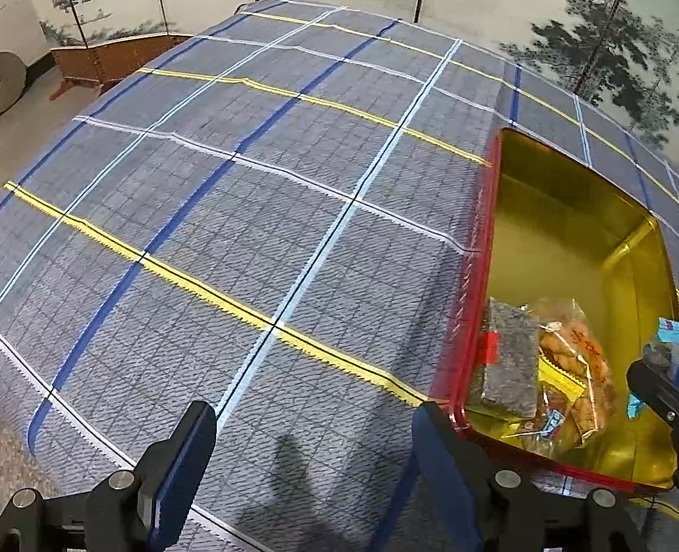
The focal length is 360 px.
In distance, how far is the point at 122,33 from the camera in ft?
3.646

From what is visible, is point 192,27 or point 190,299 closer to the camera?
point 190,299

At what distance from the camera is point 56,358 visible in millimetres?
172

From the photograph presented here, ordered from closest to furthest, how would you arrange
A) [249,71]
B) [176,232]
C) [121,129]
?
[176,232]
[121,129]
[249,71]

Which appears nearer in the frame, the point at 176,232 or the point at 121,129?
the point at 176,232

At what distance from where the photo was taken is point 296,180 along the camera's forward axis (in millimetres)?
259

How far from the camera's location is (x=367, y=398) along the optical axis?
18.1 centimetres

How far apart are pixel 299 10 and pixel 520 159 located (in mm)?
460

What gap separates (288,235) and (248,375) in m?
0.095

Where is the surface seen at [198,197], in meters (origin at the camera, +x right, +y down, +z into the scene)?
(-0.101, -0.059, 0.245)

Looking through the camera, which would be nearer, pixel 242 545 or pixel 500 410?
pixel 242 545

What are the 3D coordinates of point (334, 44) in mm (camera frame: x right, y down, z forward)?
(-1, -304, 403)

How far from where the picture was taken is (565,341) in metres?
0.190

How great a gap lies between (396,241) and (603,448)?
0.667 ft

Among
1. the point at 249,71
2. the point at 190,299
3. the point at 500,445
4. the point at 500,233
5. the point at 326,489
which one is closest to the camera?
the point at 500,445

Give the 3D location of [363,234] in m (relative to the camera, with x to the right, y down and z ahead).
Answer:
(0.016, -0.028, 0.239)

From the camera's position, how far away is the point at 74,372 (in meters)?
0.170

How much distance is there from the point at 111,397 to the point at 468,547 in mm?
191

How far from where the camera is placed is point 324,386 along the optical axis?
0.603ft

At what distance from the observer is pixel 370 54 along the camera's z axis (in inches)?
15.47

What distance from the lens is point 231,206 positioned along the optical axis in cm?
24.2

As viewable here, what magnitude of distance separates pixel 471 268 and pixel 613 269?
17.4 centimetres

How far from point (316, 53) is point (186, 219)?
29.1cm
